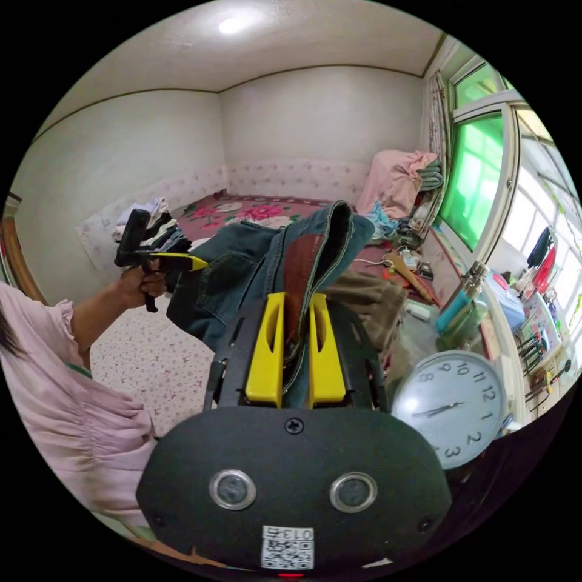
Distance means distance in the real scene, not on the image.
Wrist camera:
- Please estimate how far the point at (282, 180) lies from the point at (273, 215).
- 119 cm
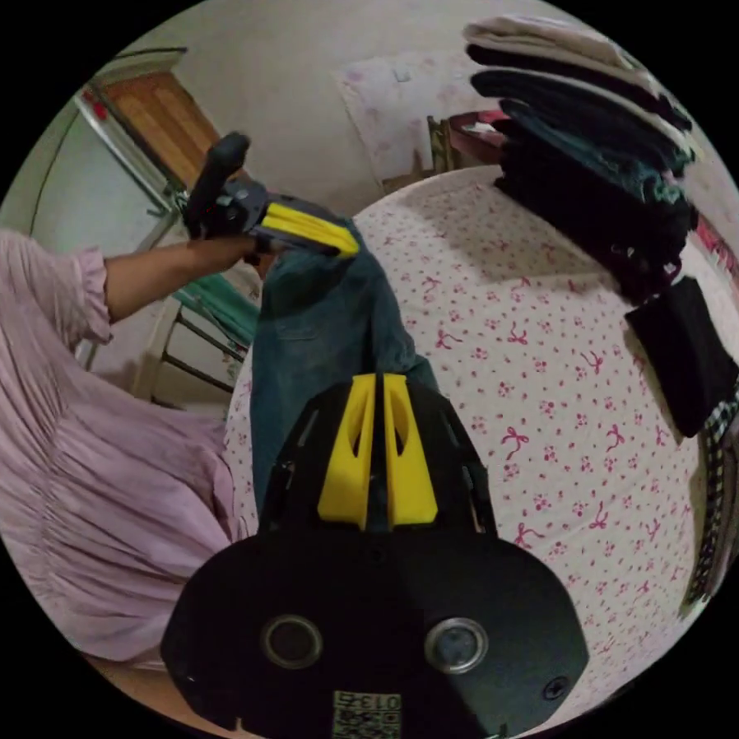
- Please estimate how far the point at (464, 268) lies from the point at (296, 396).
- 39 cm
